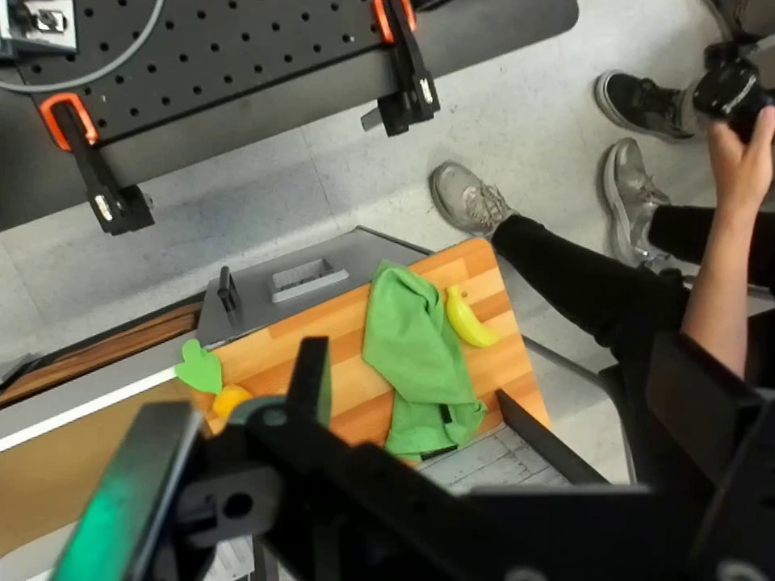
(1) how wide would u say the cloth at (410, 345) is
[cm] A rough figure will do.
Solution: 11
(2) Please estimate the real-world length of the cloth at (410, 345), taking its longest visible dimension. [cm] A rough figure will do.
Solution: 25
(3) How far into the scene is the cloth at (410, 345), counting from the camera, in cm? A rough figure will do.
Solution: 72
